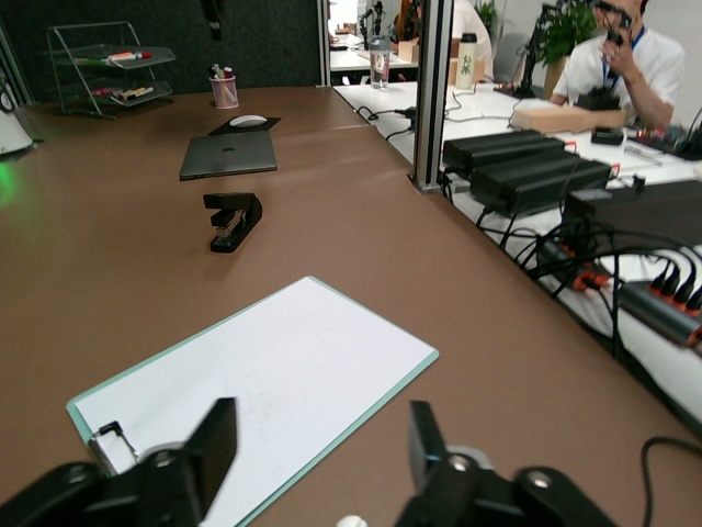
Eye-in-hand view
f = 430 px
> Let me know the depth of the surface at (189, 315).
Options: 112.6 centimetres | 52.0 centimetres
52.0 centimetres
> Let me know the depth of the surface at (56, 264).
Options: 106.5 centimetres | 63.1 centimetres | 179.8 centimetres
63.1 centimetres
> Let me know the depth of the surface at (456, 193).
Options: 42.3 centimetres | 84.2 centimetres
84.2 centimetres
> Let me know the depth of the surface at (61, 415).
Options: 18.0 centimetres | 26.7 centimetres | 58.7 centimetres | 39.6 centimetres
39.6 centimetres
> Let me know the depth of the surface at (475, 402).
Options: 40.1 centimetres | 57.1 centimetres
40.1 centimetres
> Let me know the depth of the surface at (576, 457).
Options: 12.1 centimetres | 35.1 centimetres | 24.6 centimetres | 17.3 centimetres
35.1 centimetres
